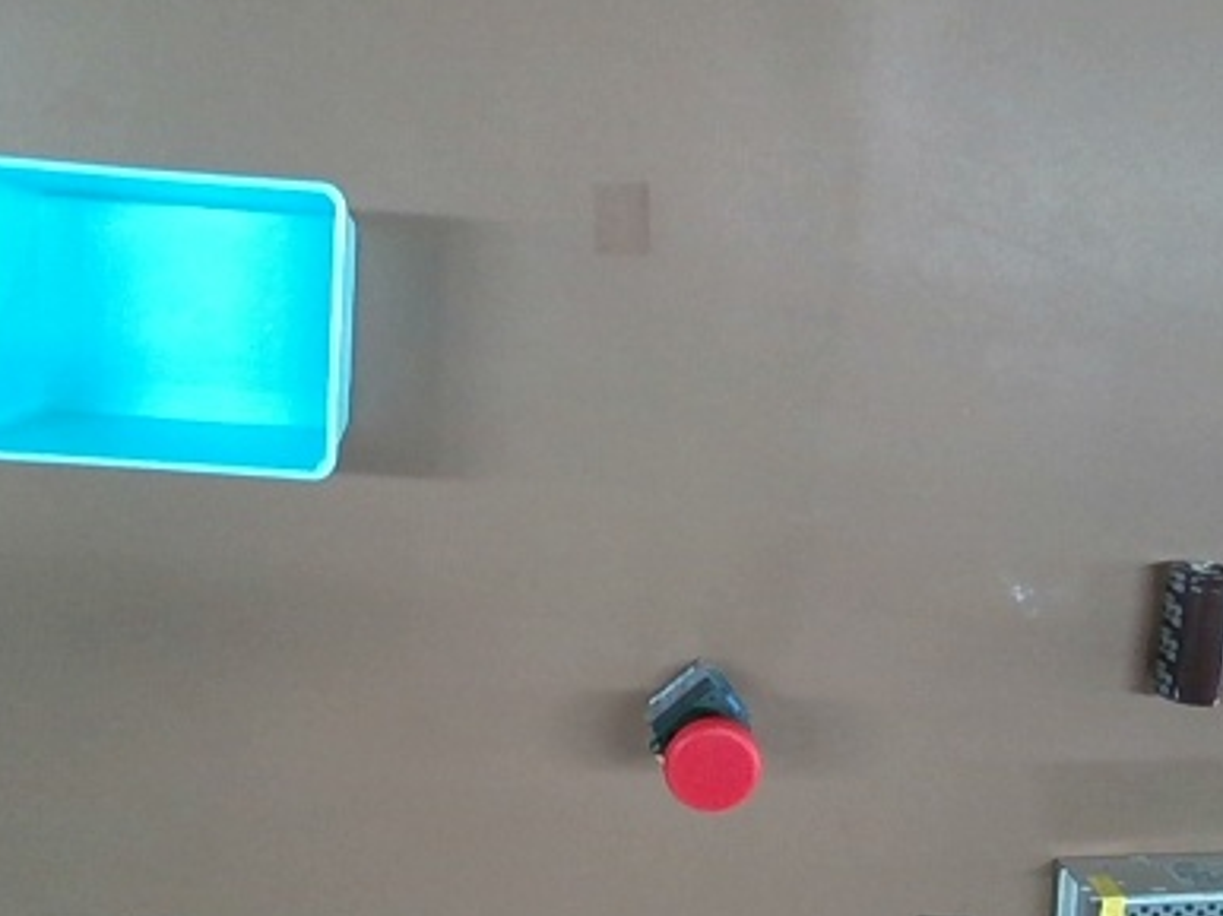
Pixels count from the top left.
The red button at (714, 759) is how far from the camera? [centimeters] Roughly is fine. 49 cm from the camera.
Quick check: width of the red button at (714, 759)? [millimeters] 39 mm
